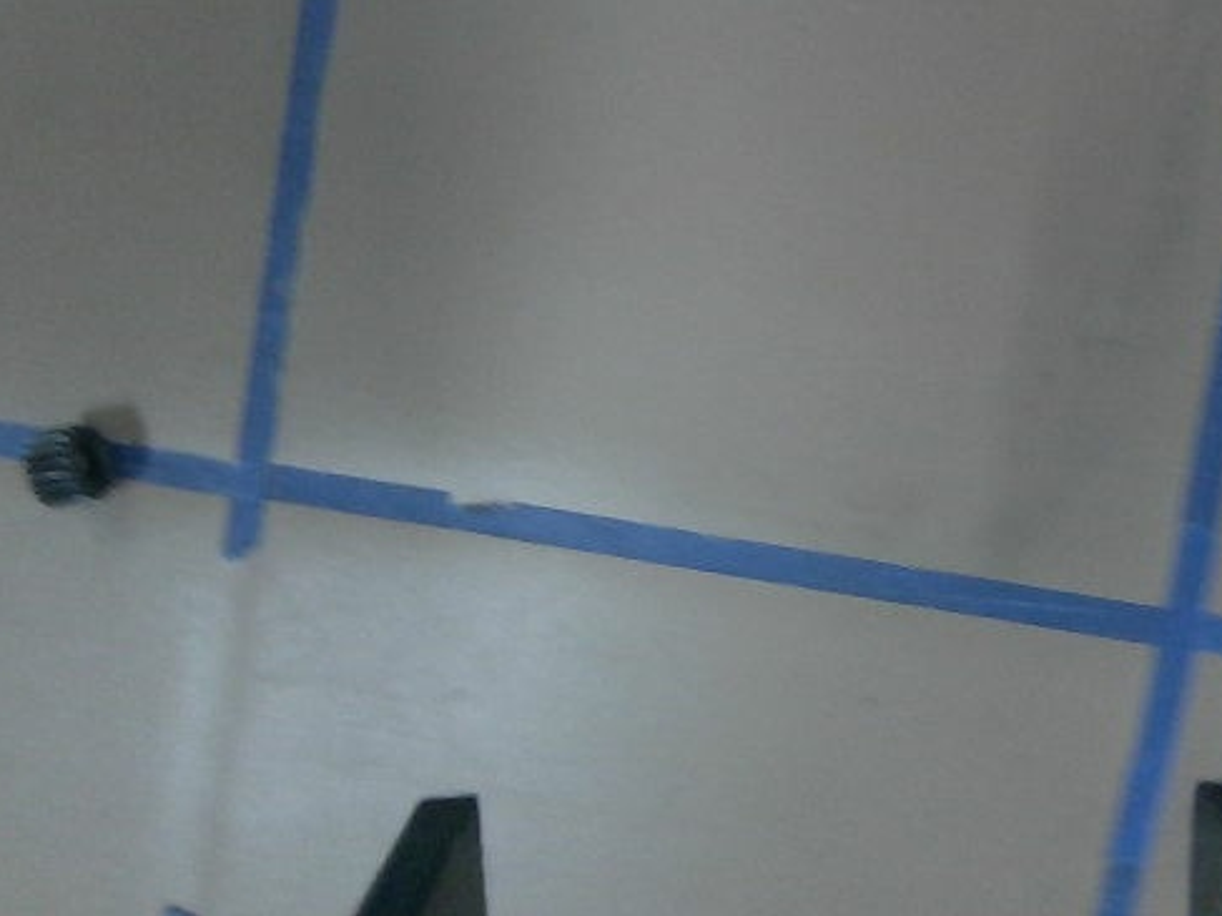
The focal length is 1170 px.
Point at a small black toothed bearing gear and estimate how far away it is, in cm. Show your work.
Location: (71, 458)
Endpoints: (61, 426), (76, 500)
Apparent size = √((76 − 61)² + (500 − 426)²) = 76 px
True size ≈ 2.0 cm
Distance from the camera = focal length × true size ÷ apparent size = 1170 × 2.0 ÷ 76 = 30.8 cm
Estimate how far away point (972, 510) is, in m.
0.297
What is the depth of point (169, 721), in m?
0.320
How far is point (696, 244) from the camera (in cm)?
29.9
